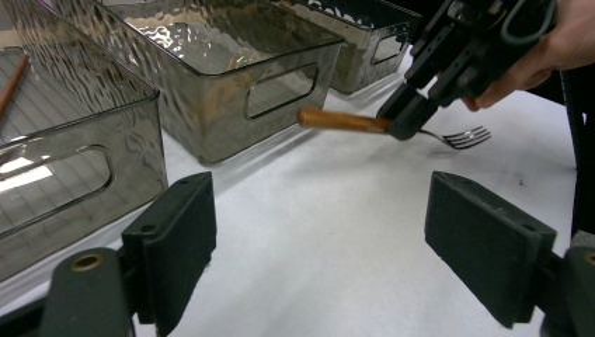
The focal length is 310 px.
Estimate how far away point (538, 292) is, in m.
0.065
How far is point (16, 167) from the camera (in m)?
0.124
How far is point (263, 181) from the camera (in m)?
0.234
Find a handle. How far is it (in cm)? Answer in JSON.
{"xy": [316, 118], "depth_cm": 23.8}
